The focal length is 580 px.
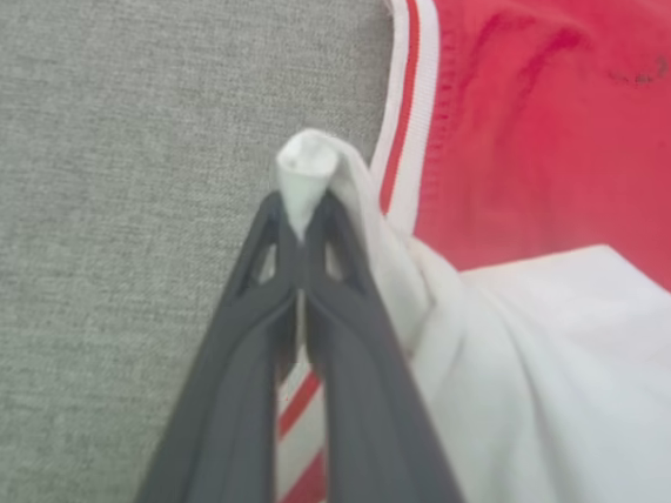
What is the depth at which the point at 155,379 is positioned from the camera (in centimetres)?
13.6

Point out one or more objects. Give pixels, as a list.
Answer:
- white shoulder panel (308, 174)

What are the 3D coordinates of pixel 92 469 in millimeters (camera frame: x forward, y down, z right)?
(127, 46, -51)

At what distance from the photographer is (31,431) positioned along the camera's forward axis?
0.418 ft

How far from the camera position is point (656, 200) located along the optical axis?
17.4 centimetres

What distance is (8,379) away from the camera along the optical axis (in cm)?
13.0

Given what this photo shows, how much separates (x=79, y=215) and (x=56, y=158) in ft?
0.064

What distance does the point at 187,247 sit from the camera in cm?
15.0

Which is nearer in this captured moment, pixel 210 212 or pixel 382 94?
pixel 210 212

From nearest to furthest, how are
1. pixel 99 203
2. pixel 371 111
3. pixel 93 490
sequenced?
pixel 93 490 < pixel 99 203 < pixel 371 111

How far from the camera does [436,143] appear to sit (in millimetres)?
166

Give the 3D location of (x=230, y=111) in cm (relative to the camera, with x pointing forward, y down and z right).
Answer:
(17.0, -4.3, -3.2)

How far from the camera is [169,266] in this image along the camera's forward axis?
147 mm

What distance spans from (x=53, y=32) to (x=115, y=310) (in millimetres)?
95

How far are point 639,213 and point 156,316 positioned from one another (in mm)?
138

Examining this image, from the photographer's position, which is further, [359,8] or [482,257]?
[359,8]

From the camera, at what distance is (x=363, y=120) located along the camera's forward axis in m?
0.176

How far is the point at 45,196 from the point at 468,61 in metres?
0.127
